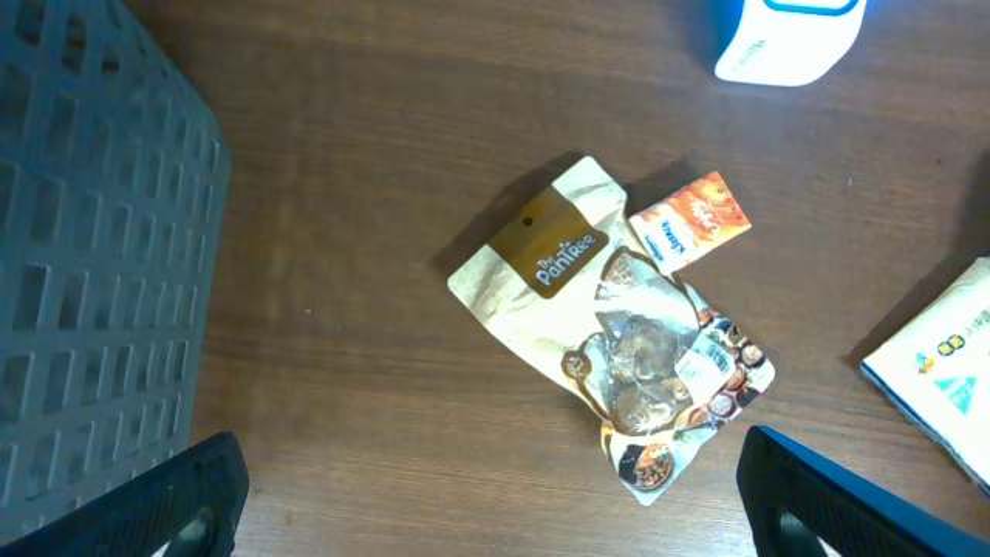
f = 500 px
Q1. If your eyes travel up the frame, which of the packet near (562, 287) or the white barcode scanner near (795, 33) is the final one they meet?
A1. The white barcode scanner.

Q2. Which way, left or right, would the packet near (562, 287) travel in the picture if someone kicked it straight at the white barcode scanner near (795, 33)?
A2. Right.

